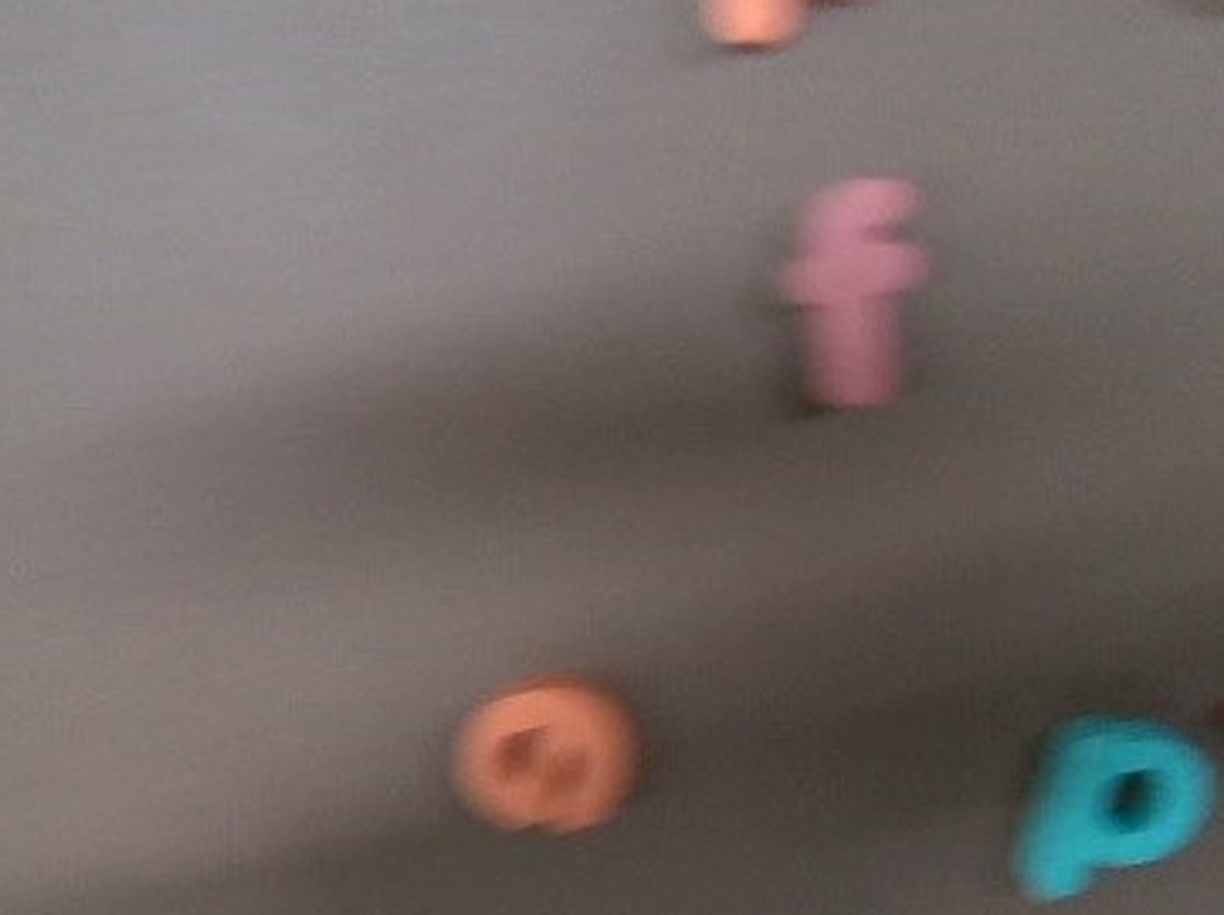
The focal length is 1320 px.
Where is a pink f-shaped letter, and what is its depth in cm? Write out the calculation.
Location: (849, 293)
Opposite edges: (852, 181), (852, 408)
Apparent span = 408 - 181 = 227 px
Physical span: about 3.3 cm
Depth = focal length * physical span / apparent span = 1320 * 3.3 / 227 = 19.2 cm
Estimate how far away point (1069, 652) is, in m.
0.219
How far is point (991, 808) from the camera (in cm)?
22.8
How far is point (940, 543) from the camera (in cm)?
21.4
